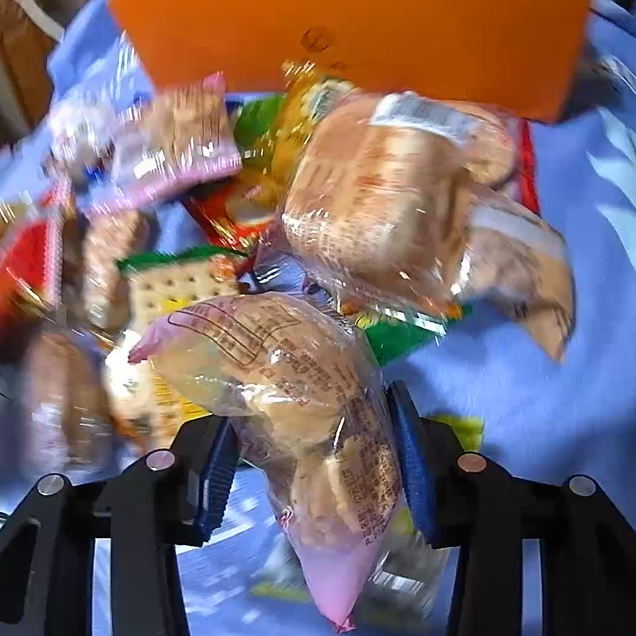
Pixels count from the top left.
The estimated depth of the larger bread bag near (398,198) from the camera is 12.5 cm.
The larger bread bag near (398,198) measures 7.3 cm across.
